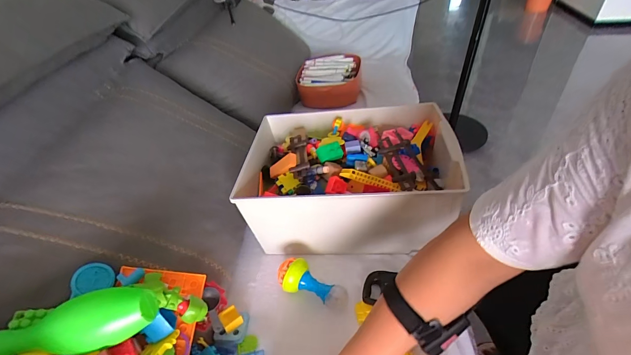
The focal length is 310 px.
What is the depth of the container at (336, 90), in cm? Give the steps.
Edge pixels: (294, 80), (361, 80)
True span ≈ 24.4 cm
Span in pixels = 361 - 294 = 67 px
Distance from the camera = focal length * true span / span in pixels = 310 * 24.4 / 67 = 112.9 cm
